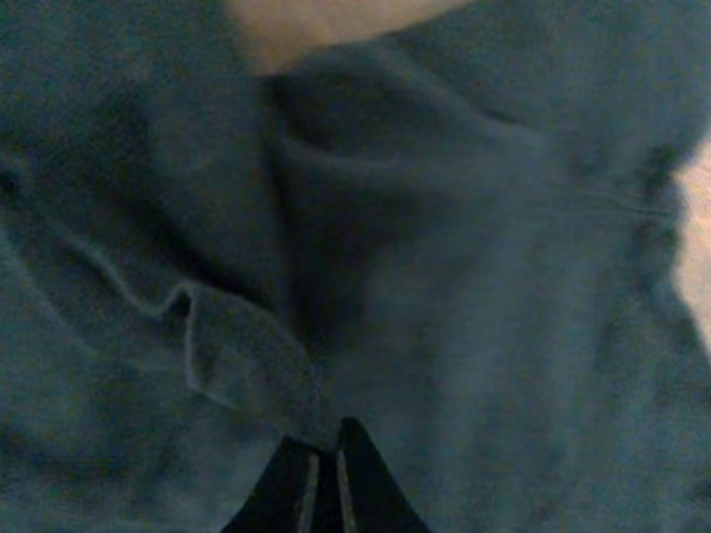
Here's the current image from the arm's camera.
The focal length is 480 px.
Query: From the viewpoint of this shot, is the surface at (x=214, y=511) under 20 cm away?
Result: Yes
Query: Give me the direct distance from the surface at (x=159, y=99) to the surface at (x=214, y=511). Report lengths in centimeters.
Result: Close to 10.6 cm.
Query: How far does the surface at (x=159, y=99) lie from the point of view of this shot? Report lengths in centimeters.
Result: Around 12.2 cm.
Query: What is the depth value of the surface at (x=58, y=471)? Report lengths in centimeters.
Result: Depth: 10.9 cm.
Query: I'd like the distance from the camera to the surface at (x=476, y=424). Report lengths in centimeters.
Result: 14.3 cm from the camera.
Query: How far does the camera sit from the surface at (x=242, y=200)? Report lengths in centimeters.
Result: The depth is 12.7 cm.
